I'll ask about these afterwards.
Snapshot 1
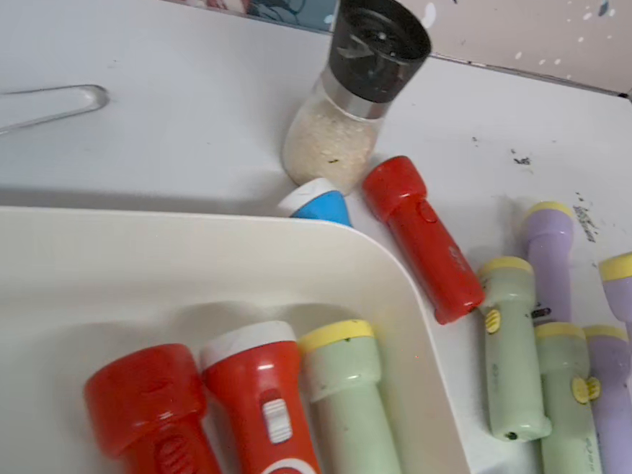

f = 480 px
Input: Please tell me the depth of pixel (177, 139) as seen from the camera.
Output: 14.4 in
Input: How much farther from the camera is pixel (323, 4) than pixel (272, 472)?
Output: 11.3 in
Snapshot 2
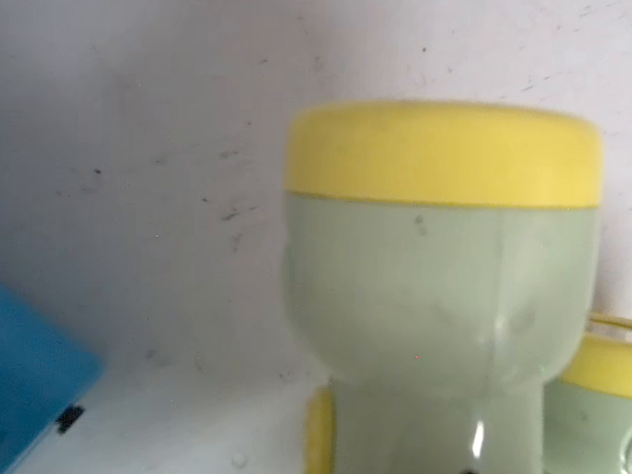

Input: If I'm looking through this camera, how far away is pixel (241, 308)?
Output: 5.4 in
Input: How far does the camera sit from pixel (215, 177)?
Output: 5.3 in
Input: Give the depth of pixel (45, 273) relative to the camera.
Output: 5.4 in
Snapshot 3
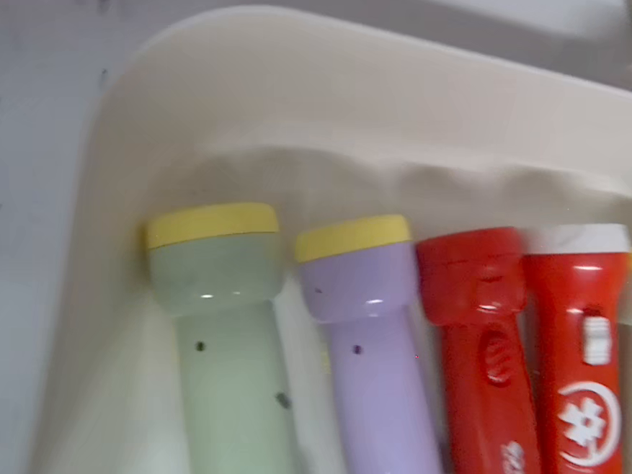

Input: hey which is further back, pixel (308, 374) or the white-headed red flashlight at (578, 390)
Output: pixel (308, 374)
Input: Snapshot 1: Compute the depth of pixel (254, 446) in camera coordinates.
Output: 9.1 in
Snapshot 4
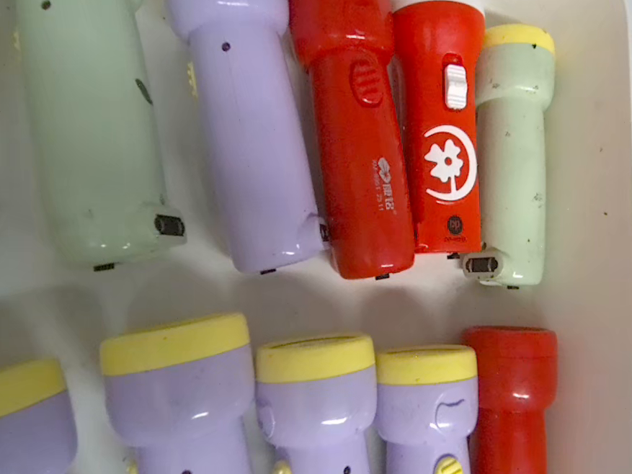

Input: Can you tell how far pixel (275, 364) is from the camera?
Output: 6.9 in
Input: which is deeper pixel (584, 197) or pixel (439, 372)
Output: pixel (584, 197)
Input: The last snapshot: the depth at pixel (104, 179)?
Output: 6.8 in
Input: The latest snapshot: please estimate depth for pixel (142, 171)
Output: 7.0 in
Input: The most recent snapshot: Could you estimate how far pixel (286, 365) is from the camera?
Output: 6.8 in
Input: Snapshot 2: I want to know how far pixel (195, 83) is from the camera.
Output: 5.3 in
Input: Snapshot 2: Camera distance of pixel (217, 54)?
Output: 5.3 in
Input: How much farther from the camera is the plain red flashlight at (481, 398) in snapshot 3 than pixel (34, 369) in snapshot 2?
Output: 2.3 in
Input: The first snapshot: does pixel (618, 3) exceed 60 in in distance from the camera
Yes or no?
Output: no
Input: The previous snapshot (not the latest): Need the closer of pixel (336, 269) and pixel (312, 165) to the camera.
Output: pixel (336, 269)
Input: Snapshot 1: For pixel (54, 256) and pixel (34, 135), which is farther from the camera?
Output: pixel (34, 135)
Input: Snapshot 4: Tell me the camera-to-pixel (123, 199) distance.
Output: 6.8 in
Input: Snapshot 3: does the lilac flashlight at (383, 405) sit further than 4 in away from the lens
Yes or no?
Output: yes
